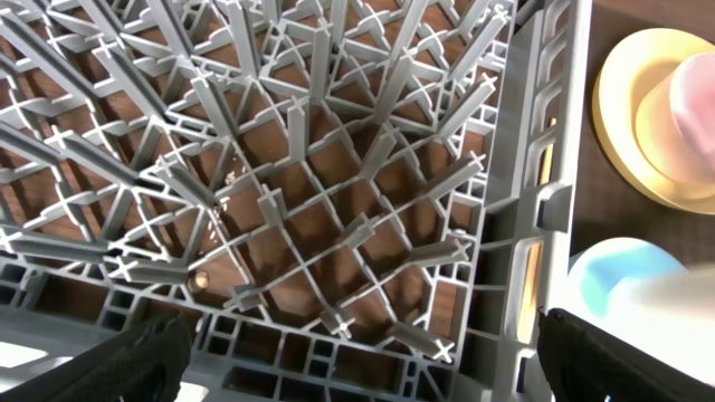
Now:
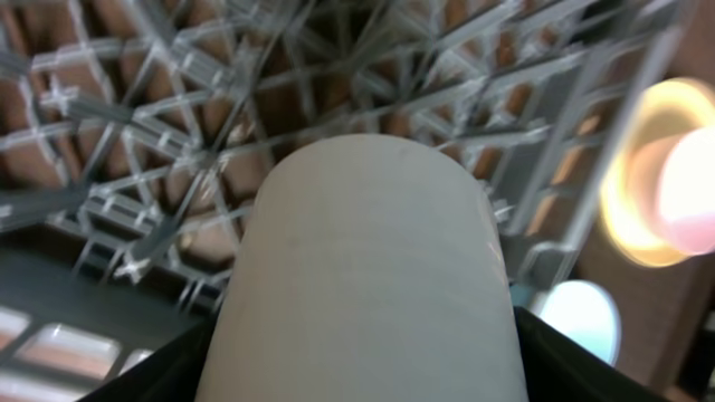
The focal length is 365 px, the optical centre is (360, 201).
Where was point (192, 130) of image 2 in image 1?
[191, 176]
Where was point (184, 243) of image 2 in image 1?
[197, 281]
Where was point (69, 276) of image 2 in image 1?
[95, 325]
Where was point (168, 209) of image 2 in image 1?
[178, 251]
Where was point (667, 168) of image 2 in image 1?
[673, 107]
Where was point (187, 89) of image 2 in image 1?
[183, 146]
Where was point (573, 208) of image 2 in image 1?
[556, 143]
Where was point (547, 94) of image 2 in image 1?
[511, 72]
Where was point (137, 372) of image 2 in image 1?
on the gripper
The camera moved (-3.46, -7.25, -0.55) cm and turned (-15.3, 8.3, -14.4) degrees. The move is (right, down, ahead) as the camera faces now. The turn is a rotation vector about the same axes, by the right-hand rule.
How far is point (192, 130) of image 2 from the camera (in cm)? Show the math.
Same point in image 1: (191, 176)
Lens distortion: small
Corrected for the turn = (191, 176) rotated by (15.3, -8.3, 14.4) degrees = (133, 11)
Parallax in y = 11 − 130 = -119 px
Pixels from centre = 11 − 201 = -190 px
Depth = (focal length × move down − pixels from centre × move ahead) / parallax = (365 × (-7.25) − (-190) × (-0.55)) / (-119) = (-2646.25 − 104.5) / (-119) = -2750.75 / (-119) = 23.1 cm
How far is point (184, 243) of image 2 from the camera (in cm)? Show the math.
Same point in image 1: (197, 281)
Lens distortion: small
Corrected for the turn = (197, 281) rotated by (15.3, -8.3, 14.4) degrees = (127, 133)
Parallax in y = 133 − 243 = -110 px
Pixels from centre = 133 − 201 = -68 px
Depth = (focal length × move down − pixels from centre × move ahead) / parallax = (365 × (-7.25) − (-68) × (-0.55)) / (-110) = (-2646.25 − 37.4) / (-110) = -2683.65 / (-110) = 24.4 cm
